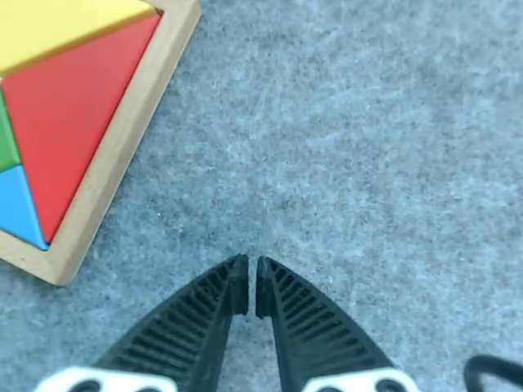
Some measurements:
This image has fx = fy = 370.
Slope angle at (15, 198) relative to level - 1 degree
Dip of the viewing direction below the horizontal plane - 81 degrees
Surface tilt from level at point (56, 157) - 1 degree
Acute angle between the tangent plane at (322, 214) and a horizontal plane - 0 degrees
